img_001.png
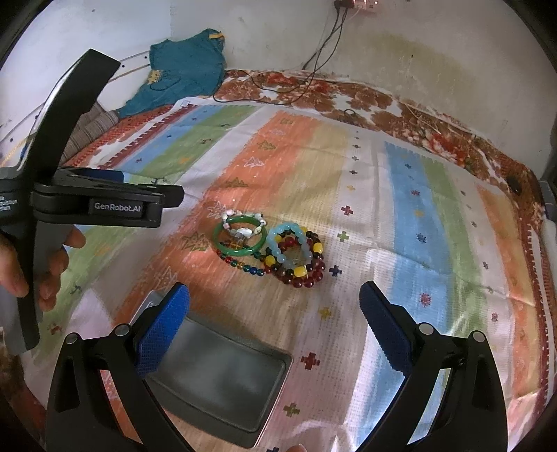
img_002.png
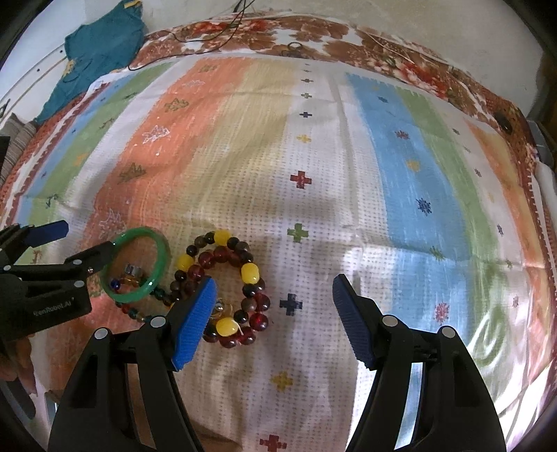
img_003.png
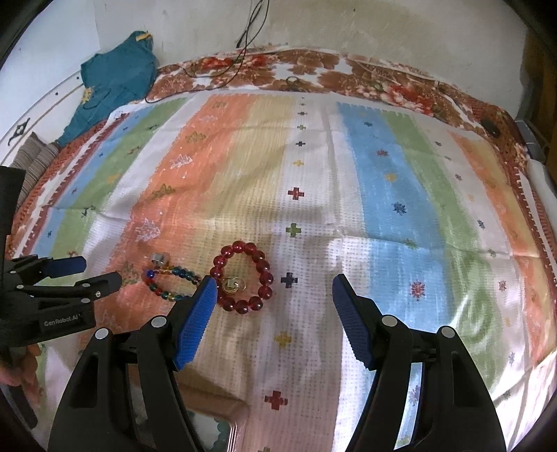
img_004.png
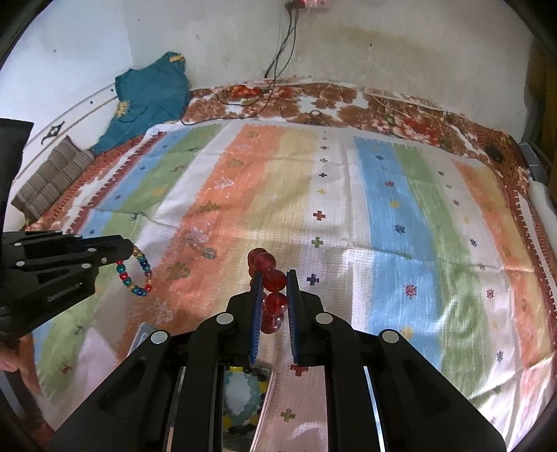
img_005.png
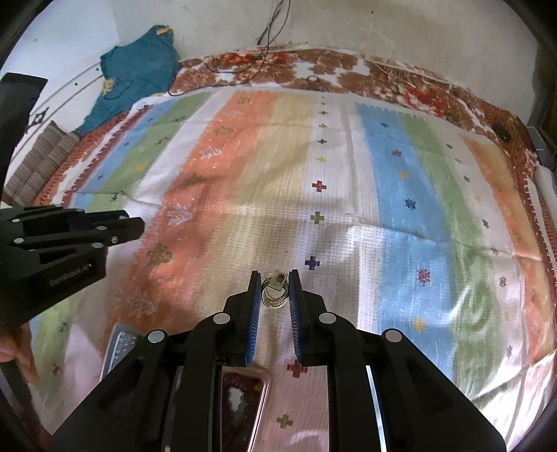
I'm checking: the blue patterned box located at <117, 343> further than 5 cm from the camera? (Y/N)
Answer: Y
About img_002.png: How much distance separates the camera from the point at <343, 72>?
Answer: 33.9 cm.
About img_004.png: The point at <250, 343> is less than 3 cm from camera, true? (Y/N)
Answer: N
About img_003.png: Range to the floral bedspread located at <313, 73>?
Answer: It's about 51.6 cm away.
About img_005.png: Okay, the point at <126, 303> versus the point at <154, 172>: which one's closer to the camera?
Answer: The point at <126, 303> is closer.
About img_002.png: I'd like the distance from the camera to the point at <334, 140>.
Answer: It's 22.1 cm away.
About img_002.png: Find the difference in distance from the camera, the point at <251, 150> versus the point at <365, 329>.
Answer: It's 13.6 cm deeper.
